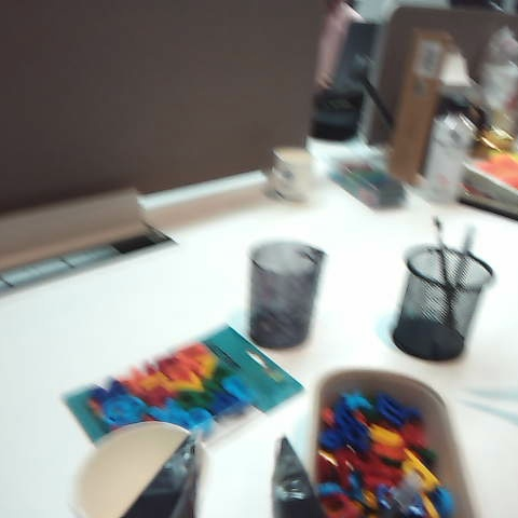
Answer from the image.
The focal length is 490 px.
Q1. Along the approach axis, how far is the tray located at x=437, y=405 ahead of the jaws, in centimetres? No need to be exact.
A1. About 23 centimetres.

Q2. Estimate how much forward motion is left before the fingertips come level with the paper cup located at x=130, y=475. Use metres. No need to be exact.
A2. About 0.14 metres.

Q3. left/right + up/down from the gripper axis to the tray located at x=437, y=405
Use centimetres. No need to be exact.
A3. Right 13 centimetres, then down 22 centimetres.

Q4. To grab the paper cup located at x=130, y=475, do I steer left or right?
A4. Left.

